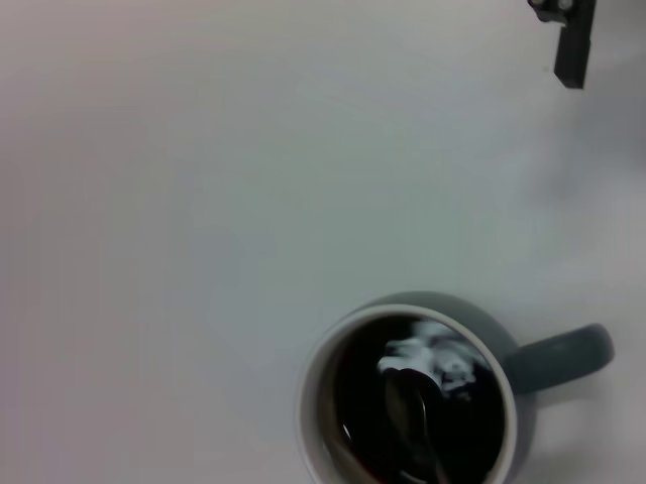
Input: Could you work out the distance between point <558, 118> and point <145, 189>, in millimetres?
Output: 229 millimetres
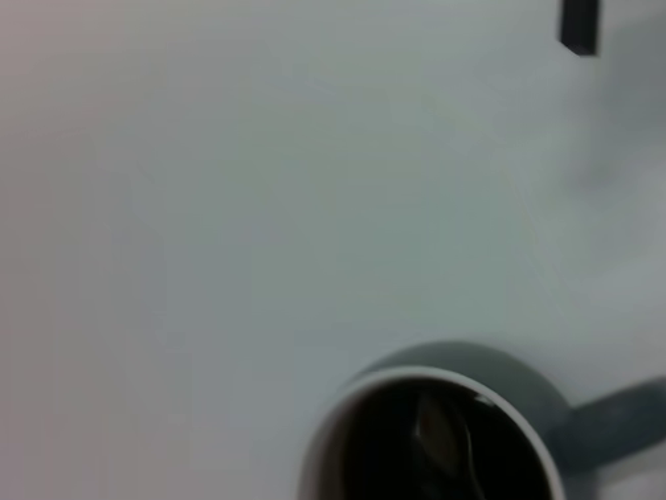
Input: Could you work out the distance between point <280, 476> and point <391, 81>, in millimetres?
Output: 170 millimetres
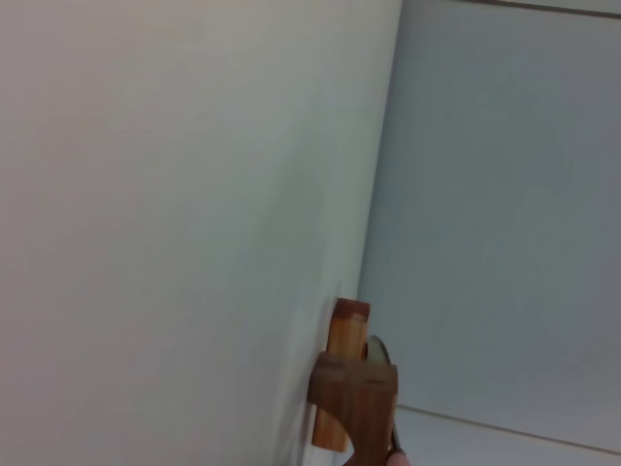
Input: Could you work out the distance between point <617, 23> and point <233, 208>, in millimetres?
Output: 432 millimetres
